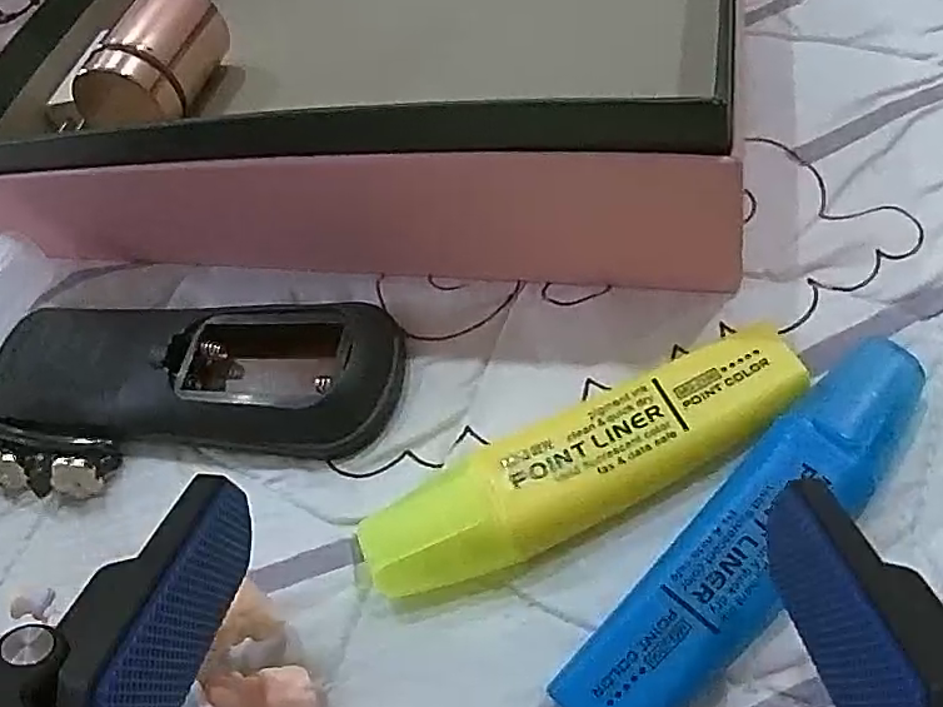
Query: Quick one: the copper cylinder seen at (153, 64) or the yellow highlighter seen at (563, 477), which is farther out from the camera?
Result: I'd go with the copper cylinder.
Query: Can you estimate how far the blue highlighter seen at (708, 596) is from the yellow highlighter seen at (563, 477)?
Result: They're about 3.9 centimeters apart.
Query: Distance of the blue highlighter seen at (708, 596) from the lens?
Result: It's 13.3 centimeters away.
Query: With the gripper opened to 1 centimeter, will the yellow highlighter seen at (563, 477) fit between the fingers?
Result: no
